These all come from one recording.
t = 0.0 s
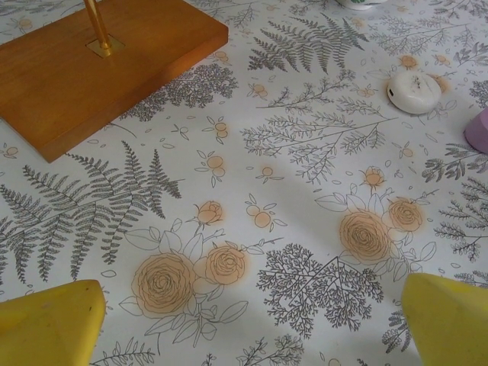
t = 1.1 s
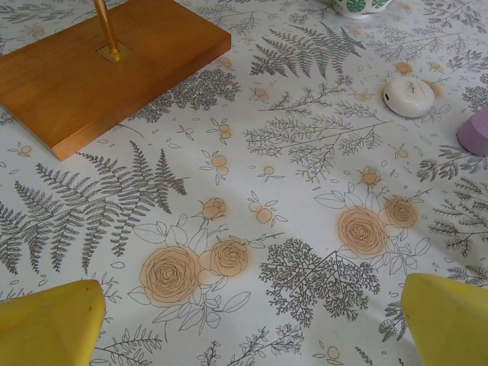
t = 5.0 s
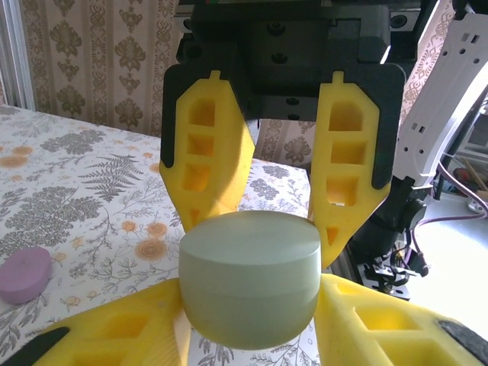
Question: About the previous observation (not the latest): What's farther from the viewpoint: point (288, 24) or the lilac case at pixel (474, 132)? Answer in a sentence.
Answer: It would be point (288, 24).

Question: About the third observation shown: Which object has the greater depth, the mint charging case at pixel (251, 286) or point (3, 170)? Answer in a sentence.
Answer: Point (3, 170) is further.

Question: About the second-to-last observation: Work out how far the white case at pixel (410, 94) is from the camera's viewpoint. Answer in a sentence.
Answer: I'd estimate 11.5 inches.

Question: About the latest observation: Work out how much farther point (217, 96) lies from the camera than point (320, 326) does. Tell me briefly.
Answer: 1.0 inches farther.

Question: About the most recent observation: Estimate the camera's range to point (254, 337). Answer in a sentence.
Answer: I'd estimate 2.7 inches.

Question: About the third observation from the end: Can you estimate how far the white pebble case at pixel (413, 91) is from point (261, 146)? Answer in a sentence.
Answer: It's about 6.2 inches.

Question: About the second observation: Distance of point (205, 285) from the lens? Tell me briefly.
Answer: About 7.9 inches from the camera.

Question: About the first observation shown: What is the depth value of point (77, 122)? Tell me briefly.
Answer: Depth: 9.0 inches.

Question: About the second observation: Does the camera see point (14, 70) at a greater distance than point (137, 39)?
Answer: No.

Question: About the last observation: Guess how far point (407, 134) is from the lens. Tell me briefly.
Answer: Roughly 15.1 inches from the viewpoint.

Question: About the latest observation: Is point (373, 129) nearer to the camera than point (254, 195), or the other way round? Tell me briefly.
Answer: Closer: point (373, 129)

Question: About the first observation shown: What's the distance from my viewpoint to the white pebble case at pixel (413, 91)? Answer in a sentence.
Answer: I'd estimate 11.0 inches.

